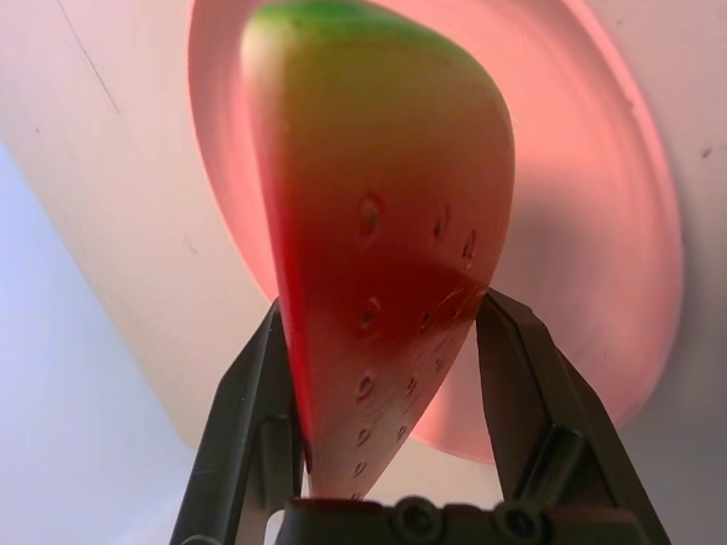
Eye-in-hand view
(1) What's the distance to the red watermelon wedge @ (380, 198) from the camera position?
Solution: 7 centimeters.
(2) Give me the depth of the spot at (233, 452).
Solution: 8 centimeters.
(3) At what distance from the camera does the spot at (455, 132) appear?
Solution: 7 centimeters.
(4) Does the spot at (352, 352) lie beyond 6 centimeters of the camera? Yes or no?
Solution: Yes.
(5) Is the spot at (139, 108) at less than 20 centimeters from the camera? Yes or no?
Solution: No.
